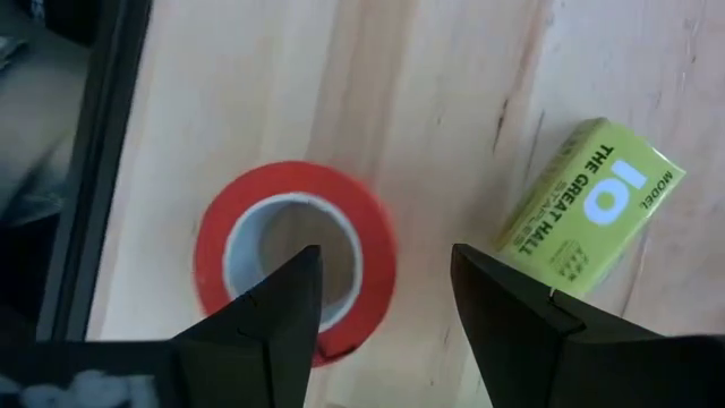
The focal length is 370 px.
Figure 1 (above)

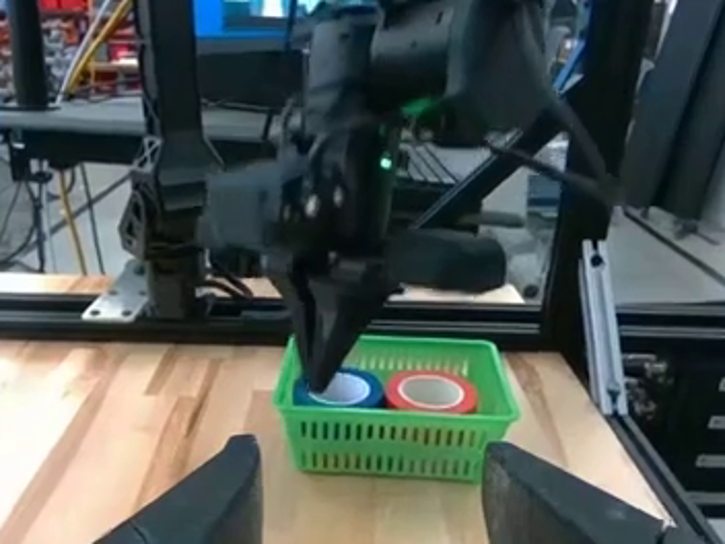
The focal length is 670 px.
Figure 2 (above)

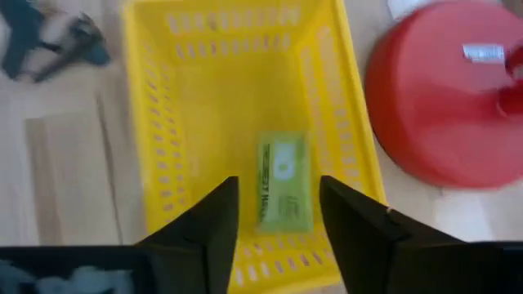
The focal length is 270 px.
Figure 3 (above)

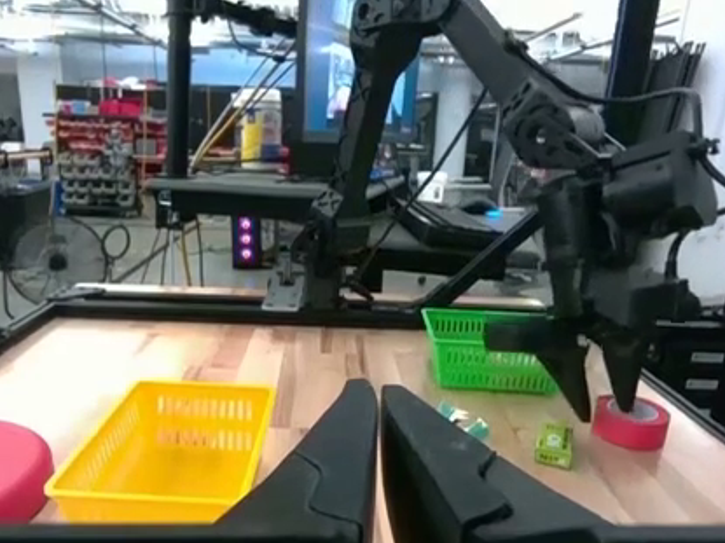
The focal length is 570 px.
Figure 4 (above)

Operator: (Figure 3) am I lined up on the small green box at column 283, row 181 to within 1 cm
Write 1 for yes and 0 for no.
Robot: 0
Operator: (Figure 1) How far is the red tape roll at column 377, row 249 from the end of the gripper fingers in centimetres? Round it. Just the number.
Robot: 1
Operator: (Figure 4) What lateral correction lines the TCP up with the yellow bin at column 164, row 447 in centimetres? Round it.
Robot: left: 14
